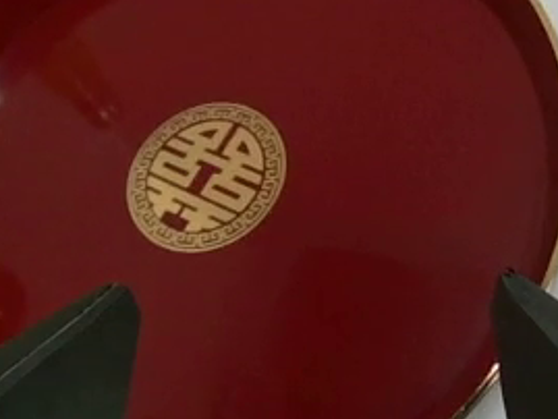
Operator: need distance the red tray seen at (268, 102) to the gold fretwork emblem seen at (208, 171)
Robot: 3.9 cm
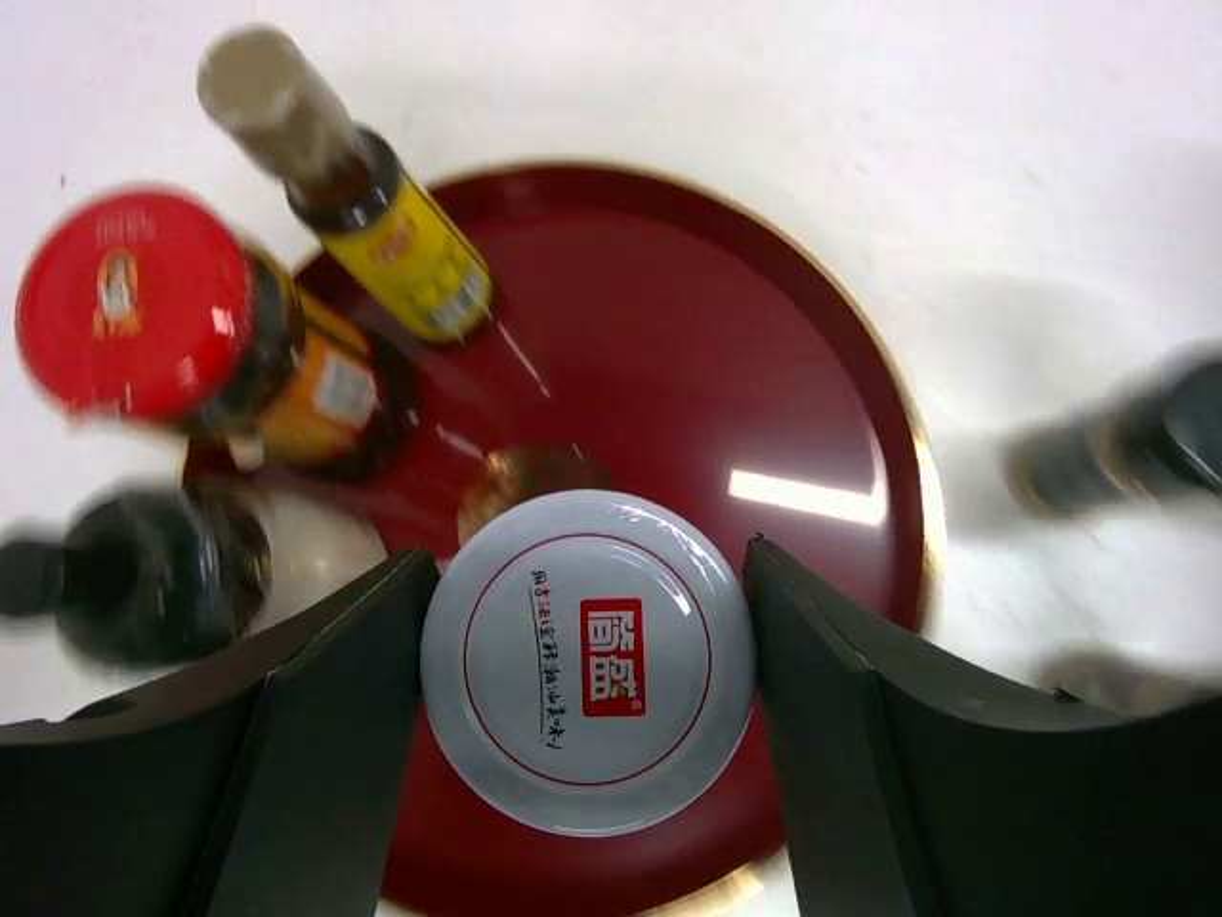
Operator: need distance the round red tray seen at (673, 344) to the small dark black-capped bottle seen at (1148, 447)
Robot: 17.2 cm
